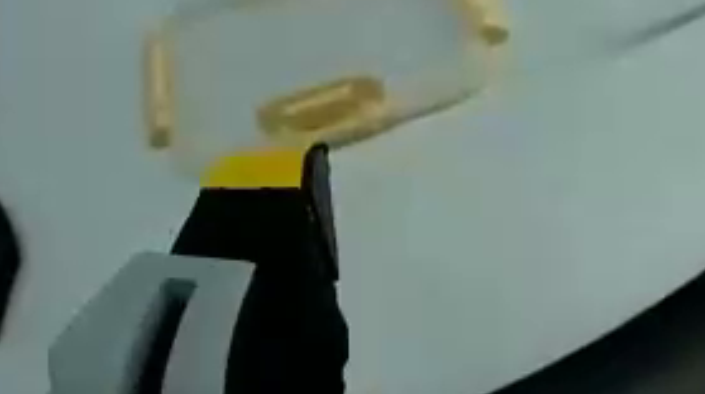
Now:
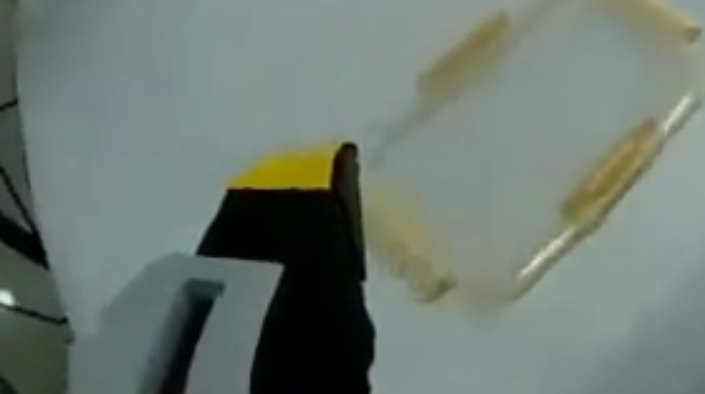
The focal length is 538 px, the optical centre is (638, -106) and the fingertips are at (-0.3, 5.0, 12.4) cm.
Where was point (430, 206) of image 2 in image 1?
[189, 73]
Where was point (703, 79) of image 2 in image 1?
[486, 80]
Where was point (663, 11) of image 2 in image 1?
[473, 2]
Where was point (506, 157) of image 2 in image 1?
[265, 63]
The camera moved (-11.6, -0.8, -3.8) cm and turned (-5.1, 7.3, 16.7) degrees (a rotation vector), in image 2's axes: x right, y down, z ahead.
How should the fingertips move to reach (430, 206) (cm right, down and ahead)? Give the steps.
Match in image 1: (189, 73)
Lens distortion: too large to triangulate
Depth ≈ 21.2 cm
Right of the camera ≈ -10.0 cm
Down from the camera ≈ 15.0 cm
Offset = (right, down, depth) - fingertips = (-10.0, 15.0, 21.2) - (-0.3, 5.0, 12.4) = (-9.7, 10.0, 8.8) cm
Between the fingers? no
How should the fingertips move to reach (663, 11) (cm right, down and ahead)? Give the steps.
Match in image 1: (473, 2)
Lens distortion: small
Corrected for the turn = (473, 2) rotated by (5.1, -7.3, -16.7) degrees = (432, 11)
Shift in x = 432 - 663 = -231 px
Pixels from centre = 432 - 638 = -206 px
Depth = (focal length * move right - pixels from centre * move ahead) / shift = (538 * (-11.6) - (-206) * (-3.8)) / (-231) = (-6240.8 - 782.8) / (-231) = -7023.6 / (-231) = 30.4 cm
Right of the camera = (x - centre x) * depth / focal length = (663 - 638) * 30.4 / 538 = 1.4 cm
Down from the camera = (y - centre y) * depth / focal length = (11 - (-106)) * 30.4 / 538 = 6.6 cm
Offset = (right, down, depth) - fingertips = (1.4, 6.6, 30.4) - (-0.3, 5.0, 12.4) = (1.7, 1.6, 18.0) cm
Between the fingers? no
